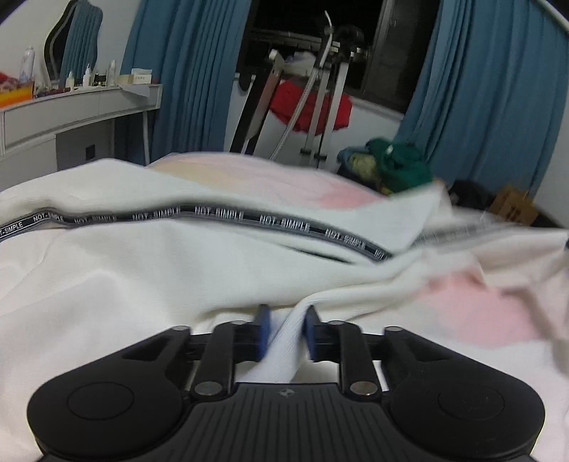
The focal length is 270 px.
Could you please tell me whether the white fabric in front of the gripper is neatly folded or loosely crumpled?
The white fabric is loosely crumpled, with soft folds running through it.
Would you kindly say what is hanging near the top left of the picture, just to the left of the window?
It is a blue curtain.
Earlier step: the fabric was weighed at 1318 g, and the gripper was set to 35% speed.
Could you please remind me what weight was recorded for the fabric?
1318 g
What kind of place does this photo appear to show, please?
It appears to show an indoor room in a home, possibly a bedroom.
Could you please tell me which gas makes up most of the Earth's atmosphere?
Nitrogen makes up most of the Earth's atmosphere.
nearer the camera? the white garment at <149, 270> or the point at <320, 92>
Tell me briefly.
Going with the white garment.
